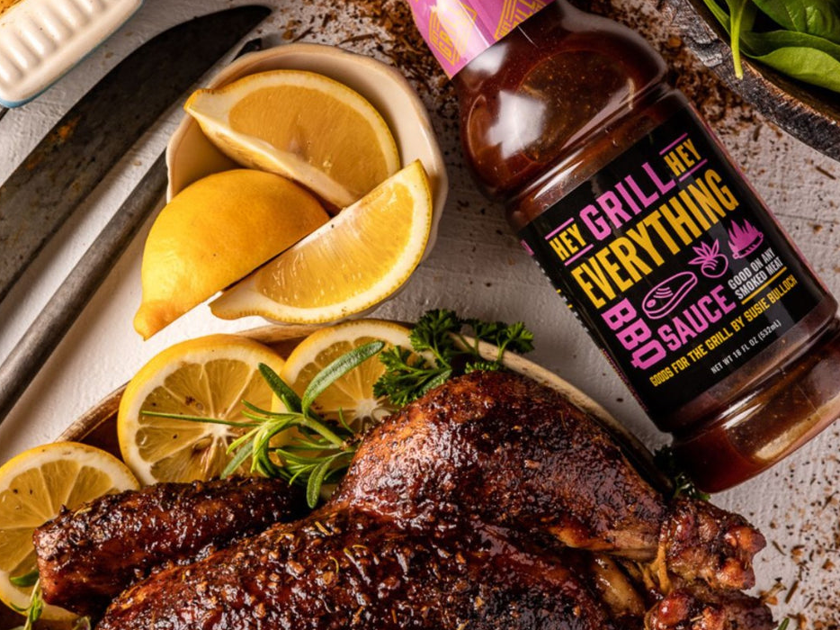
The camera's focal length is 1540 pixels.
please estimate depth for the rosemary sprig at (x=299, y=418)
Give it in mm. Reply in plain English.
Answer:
Maybe 468 millimeters.
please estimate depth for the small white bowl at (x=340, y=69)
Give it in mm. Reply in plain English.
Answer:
Maybe 510 millimeters.
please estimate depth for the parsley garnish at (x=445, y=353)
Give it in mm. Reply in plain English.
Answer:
Maybe 493 millimeters.
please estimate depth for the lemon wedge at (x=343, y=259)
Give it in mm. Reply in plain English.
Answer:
Maybe 494 millimeters.
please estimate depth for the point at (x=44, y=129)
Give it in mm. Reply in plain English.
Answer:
Maybe 538 millimeters.
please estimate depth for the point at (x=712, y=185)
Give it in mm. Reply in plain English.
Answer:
Maybe 469 millimeters.
